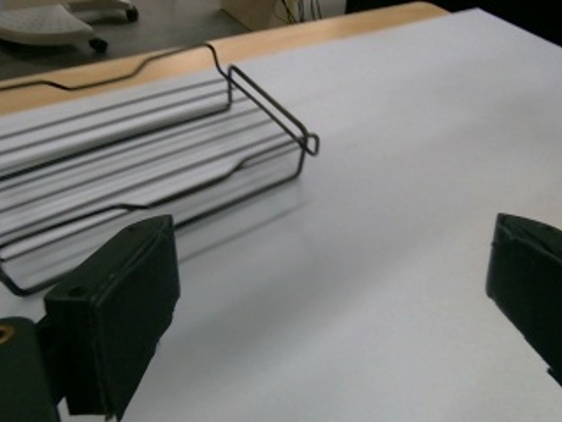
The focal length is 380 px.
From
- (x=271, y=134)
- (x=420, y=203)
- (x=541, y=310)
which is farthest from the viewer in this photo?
(x=271, y=134)

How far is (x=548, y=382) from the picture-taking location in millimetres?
204

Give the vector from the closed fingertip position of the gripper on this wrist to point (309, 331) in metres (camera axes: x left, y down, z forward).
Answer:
(-0.004, 0.061, 0.103)

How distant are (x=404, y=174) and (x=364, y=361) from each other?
16.6 centimetres

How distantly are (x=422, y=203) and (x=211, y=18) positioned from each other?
1992mm

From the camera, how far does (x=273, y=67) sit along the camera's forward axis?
1.376 feet

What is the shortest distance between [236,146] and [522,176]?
250 millimetres

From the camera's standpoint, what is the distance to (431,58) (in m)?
0.47

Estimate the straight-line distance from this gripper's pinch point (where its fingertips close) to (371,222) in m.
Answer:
0.17

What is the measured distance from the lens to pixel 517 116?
1.289 ft

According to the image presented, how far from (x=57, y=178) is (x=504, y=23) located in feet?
2.12

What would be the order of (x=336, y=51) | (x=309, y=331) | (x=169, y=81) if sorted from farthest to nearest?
(x=336, y=51), (x=169, y=81), (x=309, y=331)

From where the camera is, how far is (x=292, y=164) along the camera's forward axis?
31.3 cm

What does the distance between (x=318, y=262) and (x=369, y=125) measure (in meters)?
0.17

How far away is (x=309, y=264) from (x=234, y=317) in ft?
0.20

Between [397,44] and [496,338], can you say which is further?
[397,44]

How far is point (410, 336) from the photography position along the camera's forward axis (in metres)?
0.22

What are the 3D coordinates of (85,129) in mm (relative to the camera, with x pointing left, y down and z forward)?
(163, -68, 321)

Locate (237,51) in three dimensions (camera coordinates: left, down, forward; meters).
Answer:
(0.053, -0.199, 0.477)

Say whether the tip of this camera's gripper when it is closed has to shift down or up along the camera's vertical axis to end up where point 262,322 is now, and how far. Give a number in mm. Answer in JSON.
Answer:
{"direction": "down", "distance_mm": 56}

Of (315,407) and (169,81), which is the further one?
(169,81)

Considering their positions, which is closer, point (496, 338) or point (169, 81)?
point (496, 338)

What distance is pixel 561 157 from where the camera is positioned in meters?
0.35

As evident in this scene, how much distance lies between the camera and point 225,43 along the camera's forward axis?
0.49 meters

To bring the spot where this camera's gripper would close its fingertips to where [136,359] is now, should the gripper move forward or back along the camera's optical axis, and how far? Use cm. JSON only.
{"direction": "back", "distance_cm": 4.1}

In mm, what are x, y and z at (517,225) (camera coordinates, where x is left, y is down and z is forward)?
(-51, 3, 80)

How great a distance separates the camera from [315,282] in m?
0.24
